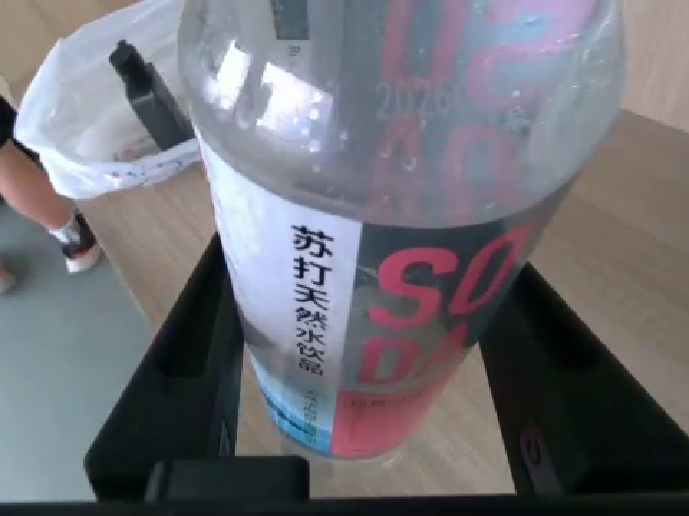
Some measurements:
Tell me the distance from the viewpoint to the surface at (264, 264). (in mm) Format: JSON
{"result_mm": 70}
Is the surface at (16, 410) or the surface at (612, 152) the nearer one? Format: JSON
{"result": "surface at (612, 152)"}
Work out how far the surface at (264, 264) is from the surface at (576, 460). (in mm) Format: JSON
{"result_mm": 52}
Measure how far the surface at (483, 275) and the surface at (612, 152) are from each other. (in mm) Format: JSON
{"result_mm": 465}
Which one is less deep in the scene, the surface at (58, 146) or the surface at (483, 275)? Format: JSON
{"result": "surface at (483, 275)"}
